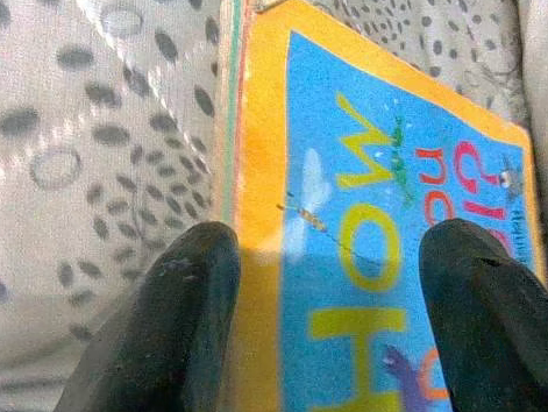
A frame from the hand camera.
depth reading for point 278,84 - 5.0 inches
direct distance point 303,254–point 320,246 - 0.3 inches
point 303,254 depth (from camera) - 4.9 inches
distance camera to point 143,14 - 4.7 inches
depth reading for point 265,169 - 4.6 inches
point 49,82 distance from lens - 4.1 inches
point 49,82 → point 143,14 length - 1.2 inches
